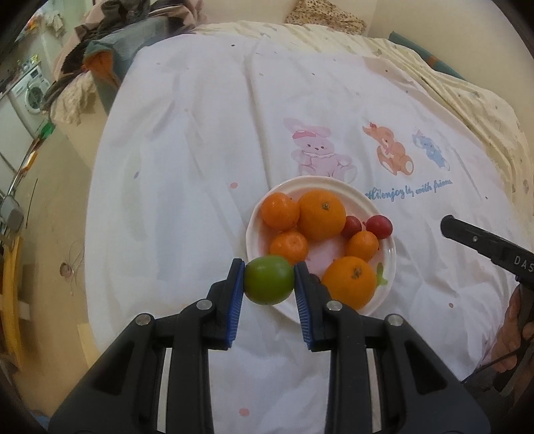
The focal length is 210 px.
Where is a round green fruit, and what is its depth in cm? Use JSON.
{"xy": [269, 284], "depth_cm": 10.6}
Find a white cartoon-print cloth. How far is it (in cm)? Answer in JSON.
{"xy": [200, 167], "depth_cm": 27.6}
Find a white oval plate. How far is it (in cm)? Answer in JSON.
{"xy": [389, 267], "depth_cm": 22.9}
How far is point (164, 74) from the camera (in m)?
0.30
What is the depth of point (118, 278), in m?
0.18
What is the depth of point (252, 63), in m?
0.41
